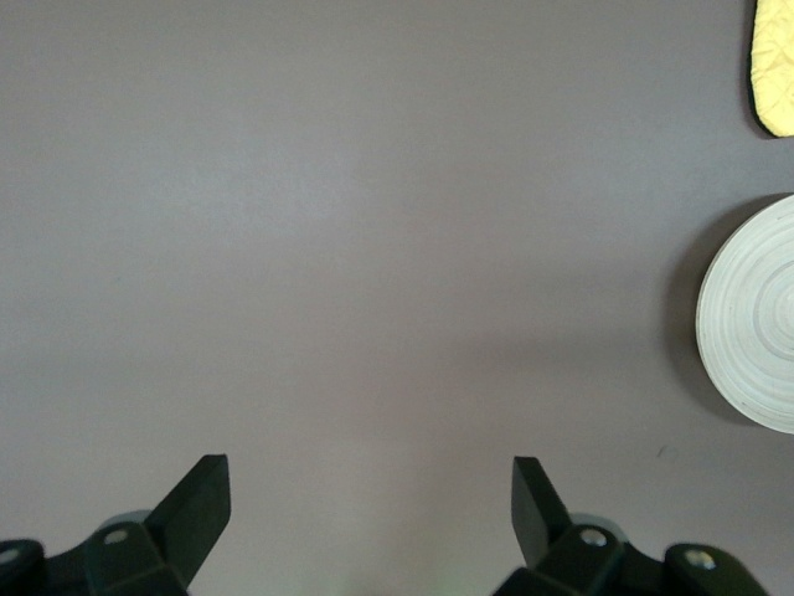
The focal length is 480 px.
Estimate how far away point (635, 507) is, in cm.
65.4
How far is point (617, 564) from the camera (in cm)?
9.8
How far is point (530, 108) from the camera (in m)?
0.577
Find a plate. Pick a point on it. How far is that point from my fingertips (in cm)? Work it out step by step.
Where the fingertips would meet: pixel (370, 485), depth ≈ 16.4 cm
Plate: pixel (746, 303), depth ≈ 58.7 cm
Forward = object depth - fingertip depth = 58.7 - 16.4 = 42.3 cm
Right of the fingertips ≈ 43.6 cm
Down from the fingertips ≈ -6.2 cm
Straight-line distance = sqrt(forward^2 + right^2 + down^2) = sqrt(42.3^2 + 43.6^2 + (-6.2)^2) = 61.1 cm
